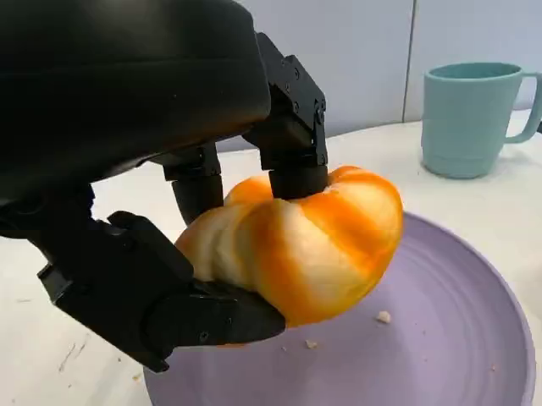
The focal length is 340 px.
Query: Does this frame include the plate? Reply YES or NO.
Result: YES
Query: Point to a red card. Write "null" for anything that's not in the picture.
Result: null
